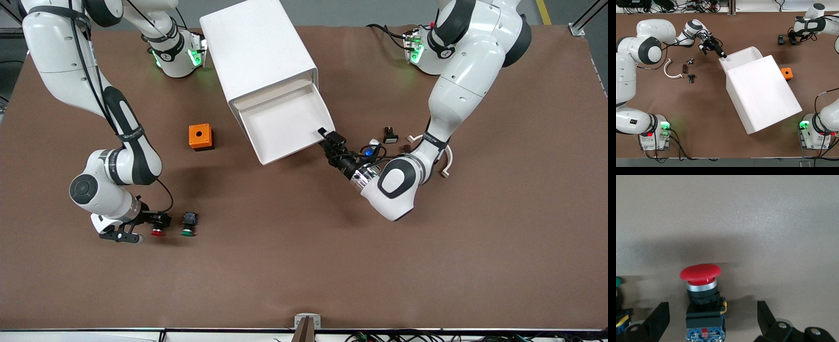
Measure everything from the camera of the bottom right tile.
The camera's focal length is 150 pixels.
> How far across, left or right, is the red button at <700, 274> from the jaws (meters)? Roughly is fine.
left by 0.01 m
